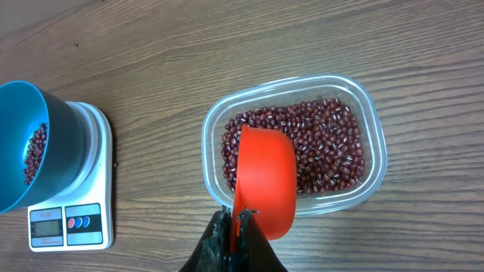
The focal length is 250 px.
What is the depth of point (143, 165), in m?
0.350
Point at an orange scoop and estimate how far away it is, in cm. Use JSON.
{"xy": [266, 165], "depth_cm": 11.9}
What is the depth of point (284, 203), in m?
0.117
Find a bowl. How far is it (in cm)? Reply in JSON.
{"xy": [31, 106], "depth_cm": 35.6}
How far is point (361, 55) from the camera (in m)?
0.277
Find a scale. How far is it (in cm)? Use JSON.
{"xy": [71, 218], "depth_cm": 34.9}
